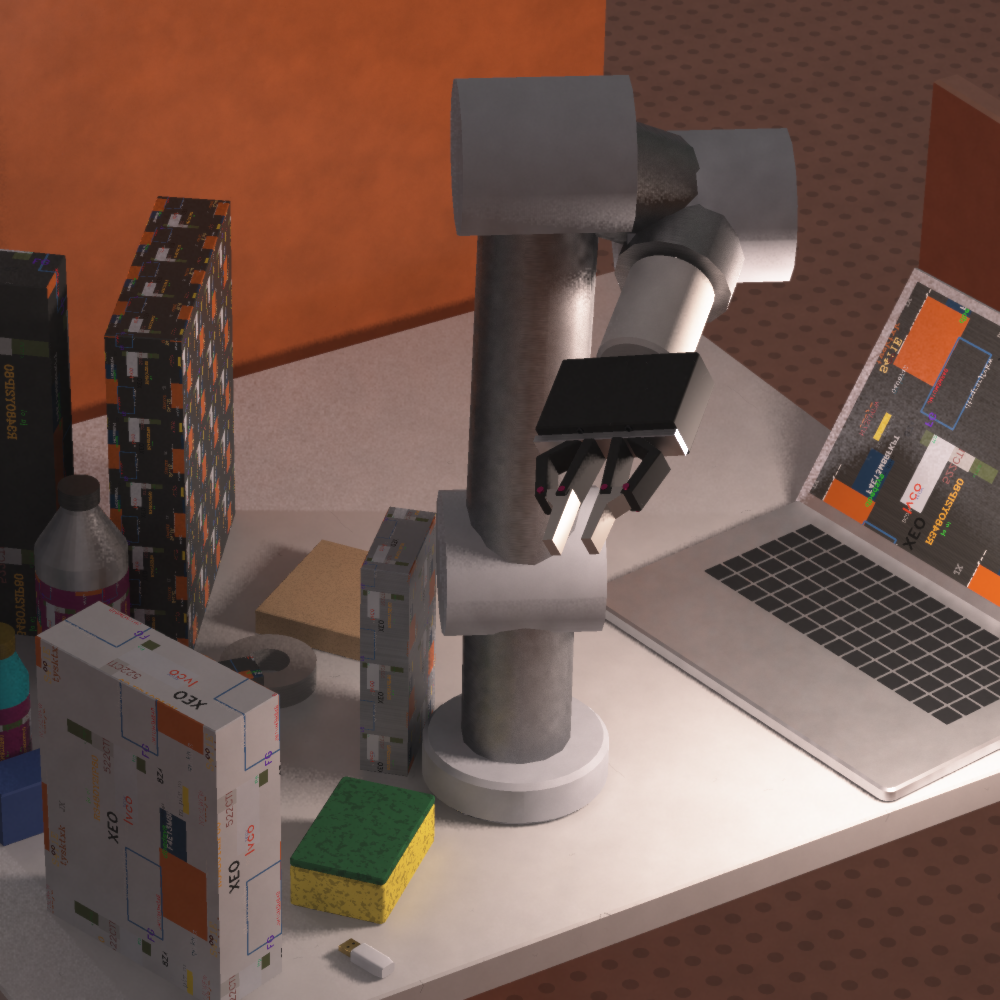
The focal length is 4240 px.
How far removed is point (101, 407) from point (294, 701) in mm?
502

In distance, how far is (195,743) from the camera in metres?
2.69

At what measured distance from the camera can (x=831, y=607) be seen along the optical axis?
3.20m

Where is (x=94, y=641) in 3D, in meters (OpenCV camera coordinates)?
(-0.264, 0.092, 2.755)

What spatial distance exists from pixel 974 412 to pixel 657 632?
30.6 cm

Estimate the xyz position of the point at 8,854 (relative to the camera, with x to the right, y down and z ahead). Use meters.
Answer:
(-0.340, 0.245, 2.931)

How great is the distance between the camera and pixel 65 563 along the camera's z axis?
9.921ft

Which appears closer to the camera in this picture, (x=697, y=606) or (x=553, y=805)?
(x=553, y=805)

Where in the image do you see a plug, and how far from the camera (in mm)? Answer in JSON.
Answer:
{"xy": [367, 958], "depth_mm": 2822}

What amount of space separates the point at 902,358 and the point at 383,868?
2.256 ft

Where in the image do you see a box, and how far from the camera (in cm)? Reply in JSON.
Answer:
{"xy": [397, 640], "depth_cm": 296.1}

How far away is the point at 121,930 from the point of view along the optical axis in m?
2.83

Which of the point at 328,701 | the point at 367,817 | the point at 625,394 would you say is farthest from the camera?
the point at 328,701

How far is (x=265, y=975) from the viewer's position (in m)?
2.81

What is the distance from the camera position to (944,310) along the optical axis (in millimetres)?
3280

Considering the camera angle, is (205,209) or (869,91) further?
(869,91)

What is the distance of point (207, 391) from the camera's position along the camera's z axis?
3.13 meters

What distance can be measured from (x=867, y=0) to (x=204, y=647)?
2.78 m

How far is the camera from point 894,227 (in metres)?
5.17
